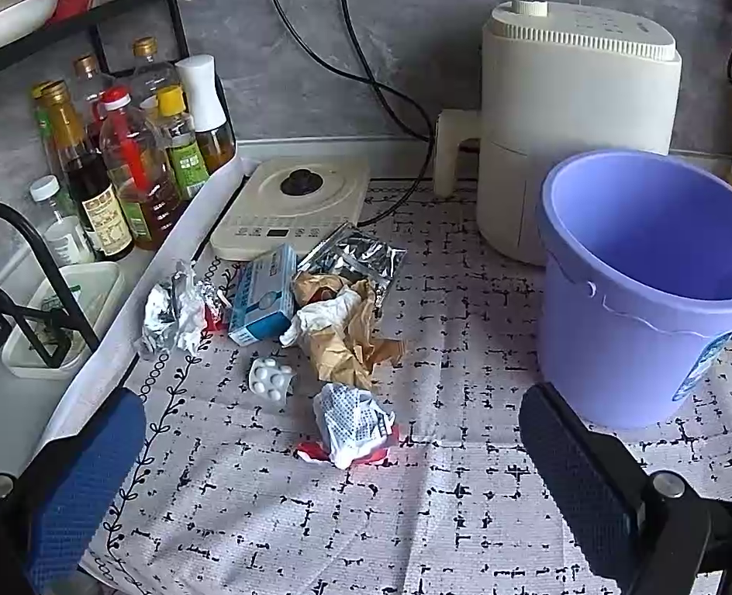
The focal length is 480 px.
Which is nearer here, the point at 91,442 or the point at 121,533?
the point at 91,442

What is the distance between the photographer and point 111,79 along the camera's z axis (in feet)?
1.797

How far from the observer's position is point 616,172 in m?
0.358

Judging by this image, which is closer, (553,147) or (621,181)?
(621,181)

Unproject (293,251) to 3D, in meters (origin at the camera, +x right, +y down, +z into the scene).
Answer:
(-0.077, -0.048, 0.503)

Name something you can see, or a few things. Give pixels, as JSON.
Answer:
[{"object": "bucket", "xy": [653, 286]}]

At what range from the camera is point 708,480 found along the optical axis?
29.5 cm

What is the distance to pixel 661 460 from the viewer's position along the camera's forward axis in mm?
320

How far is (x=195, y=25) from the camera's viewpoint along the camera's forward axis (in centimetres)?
56.8

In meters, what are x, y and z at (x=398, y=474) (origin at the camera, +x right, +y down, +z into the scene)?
(0.027, 0.136, 0.349)

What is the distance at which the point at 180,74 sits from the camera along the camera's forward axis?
1.801 feet

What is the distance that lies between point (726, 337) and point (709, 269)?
4.37 inches

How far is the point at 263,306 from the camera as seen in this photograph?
0.444m

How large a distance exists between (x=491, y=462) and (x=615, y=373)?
0.117 meters

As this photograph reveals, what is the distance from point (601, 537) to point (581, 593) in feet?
0.872

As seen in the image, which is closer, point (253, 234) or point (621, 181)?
point (621, 181)

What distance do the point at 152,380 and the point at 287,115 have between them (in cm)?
42.7

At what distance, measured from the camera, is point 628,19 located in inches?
15.29
